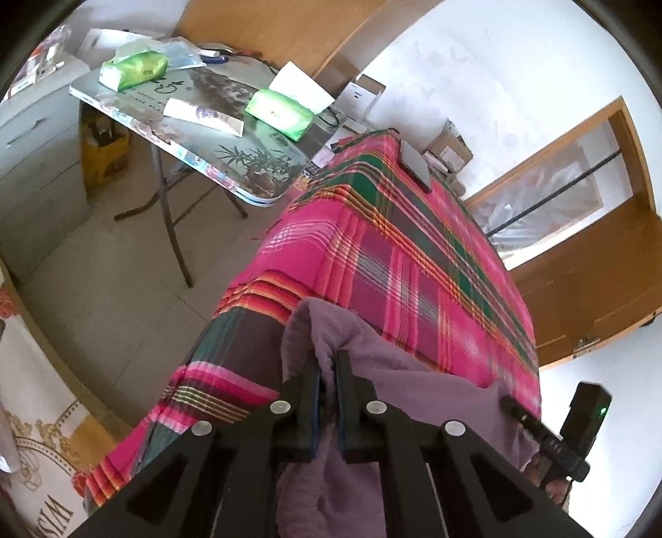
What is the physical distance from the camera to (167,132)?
27.3cm

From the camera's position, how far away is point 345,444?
6.6 centimetres

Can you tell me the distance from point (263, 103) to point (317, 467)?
536 mm

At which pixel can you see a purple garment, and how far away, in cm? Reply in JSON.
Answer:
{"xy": [372, 364], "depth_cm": 14.2}

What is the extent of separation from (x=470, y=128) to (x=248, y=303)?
145.5cm

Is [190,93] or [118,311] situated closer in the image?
[190,93]

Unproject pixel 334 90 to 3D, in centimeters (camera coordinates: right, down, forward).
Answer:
(2.7, -95.4, 93.7)

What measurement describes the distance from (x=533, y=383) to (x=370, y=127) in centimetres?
139.4

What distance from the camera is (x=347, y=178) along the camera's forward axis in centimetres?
24.5

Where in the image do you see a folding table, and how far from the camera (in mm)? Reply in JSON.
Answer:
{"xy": [232, 145], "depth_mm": 343}

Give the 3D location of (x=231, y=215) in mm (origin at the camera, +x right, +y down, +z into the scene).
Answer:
(-400, -309, 967)

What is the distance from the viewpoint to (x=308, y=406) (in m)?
0.081

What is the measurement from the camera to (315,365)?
0.345 ft

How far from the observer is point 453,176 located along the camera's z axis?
1.062m

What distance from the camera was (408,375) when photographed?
0.151 metres

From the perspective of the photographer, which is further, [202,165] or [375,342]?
[202,165]

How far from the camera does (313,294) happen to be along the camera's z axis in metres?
0.160

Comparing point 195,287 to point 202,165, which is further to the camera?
point 195,287

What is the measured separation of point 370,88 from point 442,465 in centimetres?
143.8

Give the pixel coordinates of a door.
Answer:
[600,257]
